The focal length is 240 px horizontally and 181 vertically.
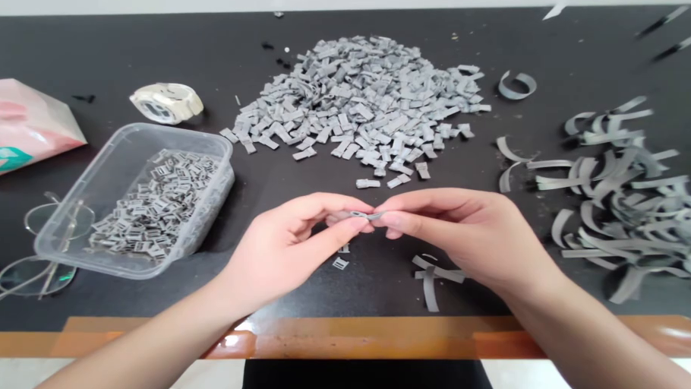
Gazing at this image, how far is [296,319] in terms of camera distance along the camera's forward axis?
0.694 feet

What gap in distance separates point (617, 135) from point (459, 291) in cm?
30.0

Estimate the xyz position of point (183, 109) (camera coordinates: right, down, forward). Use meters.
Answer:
(-0.186, -0.128, 0.274)

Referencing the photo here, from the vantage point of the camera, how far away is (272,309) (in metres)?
0.214

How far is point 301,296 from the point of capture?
0.220 meters

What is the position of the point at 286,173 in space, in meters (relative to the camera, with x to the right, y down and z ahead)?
(-0.069, -0.031, 0.277)

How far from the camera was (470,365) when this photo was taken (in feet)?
1.039

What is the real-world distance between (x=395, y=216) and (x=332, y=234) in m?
0.046

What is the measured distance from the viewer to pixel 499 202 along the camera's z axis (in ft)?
0.505

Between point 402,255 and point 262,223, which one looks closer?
point 262,223

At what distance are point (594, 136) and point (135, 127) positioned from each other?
1.596ft

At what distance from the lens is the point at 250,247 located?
0.474ft

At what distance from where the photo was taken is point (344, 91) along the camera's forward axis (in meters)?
0.295

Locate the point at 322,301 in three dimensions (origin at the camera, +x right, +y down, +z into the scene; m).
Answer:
(-0.022, 0.136, 0.219)

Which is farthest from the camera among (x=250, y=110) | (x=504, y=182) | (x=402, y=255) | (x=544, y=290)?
(x=250, y=110)

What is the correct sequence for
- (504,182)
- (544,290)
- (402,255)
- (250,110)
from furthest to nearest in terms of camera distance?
(250,110), (504,182), (402,255), (544,290)

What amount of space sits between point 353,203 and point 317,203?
26 mm

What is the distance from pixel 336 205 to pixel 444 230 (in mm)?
72

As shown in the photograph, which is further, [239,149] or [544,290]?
[239,149]

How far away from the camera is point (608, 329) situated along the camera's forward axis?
148 millimetres

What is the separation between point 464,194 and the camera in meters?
0.157

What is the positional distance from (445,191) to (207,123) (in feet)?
1.031
